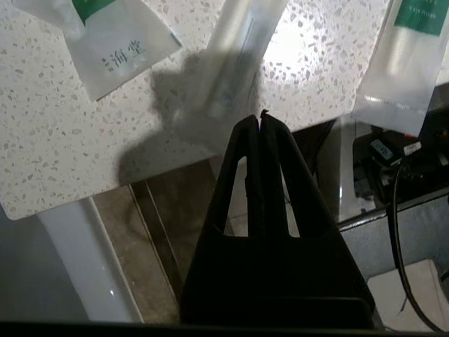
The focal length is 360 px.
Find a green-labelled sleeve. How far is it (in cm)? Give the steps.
Pixel: (407, 37)
Edges: (384, 20), (446, 41)
Size in pixels = sqrt((446 - 384)^2 + (41 - 20)^2) = 65 px
True size ≈ 3.8 cm
Depth = focal length * true size / size in pixels = 360 * 3.8 / 65 = 21.0 cm
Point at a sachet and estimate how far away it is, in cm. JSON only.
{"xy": [99, 26], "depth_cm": 20.0}
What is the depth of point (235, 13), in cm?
21.8
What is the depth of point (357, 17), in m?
0.22
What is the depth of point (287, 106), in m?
0.23
